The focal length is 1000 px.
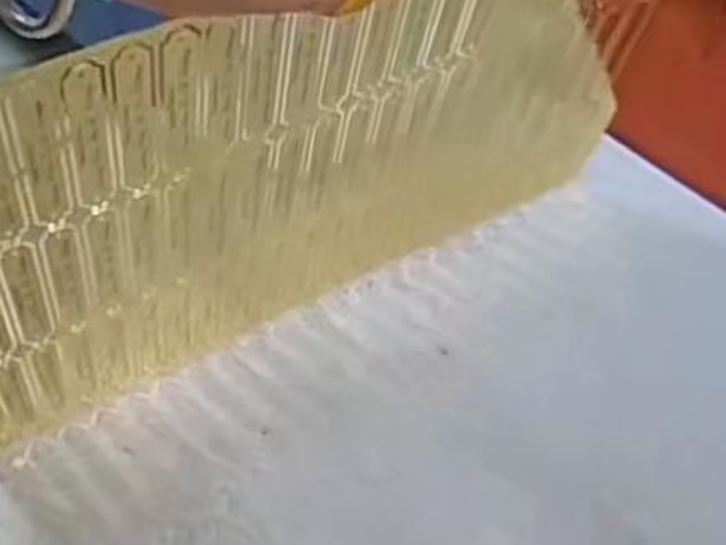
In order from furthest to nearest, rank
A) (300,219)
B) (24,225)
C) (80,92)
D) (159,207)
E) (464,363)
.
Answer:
(464,363) → (300,219) → (159,207) → (24,225) → (80,92)

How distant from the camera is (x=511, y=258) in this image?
45.6 cm

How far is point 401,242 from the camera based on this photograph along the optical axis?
0.442 metres

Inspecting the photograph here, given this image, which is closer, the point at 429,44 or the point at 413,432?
the point at 429,44

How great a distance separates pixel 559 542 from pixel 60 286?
0.681 ft

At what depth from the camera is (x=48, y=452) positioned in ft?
1.246

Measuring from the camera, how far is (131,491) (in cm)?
37.4

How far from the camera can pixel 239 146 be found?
1.001ft

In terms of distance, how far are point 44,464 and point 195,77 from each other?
0.186 meters

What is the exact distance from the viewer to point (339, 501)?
0.387 m

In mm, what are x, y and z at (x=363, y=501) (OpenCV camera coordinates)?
(0, 89, 388)

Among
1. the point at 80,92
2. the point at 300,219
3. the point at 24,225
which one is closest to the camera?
the point at 80,92

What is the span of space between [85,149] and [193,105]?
32 millimetres

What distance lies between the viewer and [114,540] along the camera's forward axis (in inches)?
14.26

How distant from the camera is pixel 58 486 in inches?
14.69

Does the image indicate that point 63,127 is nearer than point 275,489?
Yes

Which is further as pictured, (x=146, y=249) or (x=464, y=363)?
(x=464, y=363)

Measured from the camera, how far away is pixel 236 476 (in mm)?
383

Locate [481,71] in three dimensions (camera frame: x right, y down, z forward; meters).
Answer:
(0.041, -0.070, 0.352)

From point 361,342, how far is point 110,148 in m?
0.183

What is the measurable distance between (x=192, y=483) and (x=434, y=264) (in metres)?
0.147

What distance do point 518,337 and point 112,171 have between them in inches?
8.39

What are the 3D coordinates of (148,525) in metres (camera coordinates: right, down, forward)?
(-0.079, 0.093, 0.366)
